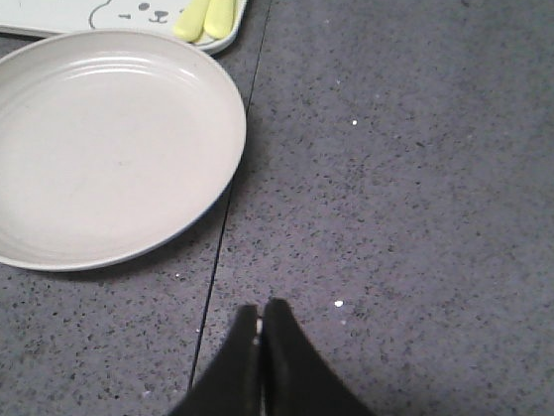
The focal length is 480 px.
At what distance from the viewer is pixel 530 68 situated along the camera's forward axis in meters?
0.37

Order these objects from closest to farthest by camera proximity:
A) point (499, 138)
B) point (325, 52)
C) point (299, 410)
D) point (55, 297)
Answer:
point (299, 410) → point (55, 297) → point (499, 138) → point (325, 52)

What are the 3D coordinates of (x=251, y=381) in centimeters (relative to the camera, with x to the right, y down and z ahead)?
(-0.4, 2.9, 8.0)

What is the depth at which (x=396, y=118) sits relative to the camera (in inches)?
13.61

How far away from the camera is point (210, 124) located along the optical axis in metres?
0.34

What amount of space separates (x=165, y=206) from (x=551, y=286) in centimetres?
22.7

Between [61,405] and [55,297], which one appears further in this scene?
[55,297]

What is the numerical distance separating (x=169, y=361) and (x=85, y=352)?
0.04 m

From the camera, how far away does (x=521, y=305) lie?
0.877 ft

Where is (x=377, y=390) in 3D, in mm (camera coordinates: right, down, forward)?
(49, 90, 242)

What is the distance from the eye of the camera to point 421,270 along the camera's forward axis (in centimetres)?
27.9

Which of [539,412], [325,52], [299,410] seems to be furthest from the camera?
[325,52]

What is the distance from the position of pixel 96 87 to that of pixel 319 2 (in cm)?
20.3

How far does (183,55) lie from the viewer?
354mm

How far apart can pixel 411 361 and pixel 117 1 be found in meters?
0.38

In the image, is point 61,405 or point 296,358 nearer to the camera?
point 296,358

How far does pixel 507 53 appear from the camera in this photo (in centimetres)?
38.3

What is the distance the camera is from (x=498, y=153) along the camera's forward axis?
32.7 cm

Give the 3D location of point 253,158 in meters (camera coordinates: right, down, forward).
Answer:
(-0.016, -0.034, 0.327)

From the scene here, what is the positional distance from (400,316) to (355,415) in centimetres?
20.4

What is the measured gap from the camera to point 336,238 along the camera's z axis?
291 mm

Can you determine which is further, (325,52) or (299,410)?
(325,52)

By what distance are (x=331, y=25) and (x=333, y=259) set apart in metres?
0.22
